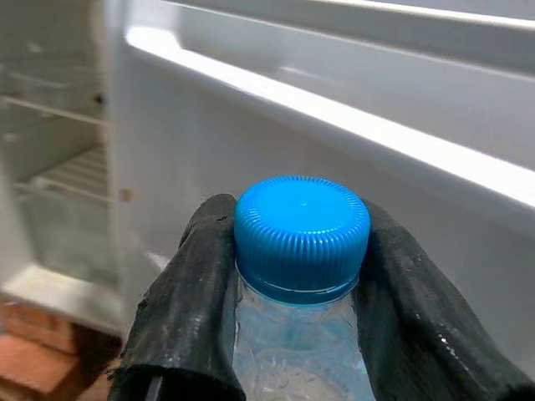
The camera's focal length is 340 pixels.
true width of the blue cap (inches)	1.1
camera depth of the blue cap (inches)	2.6
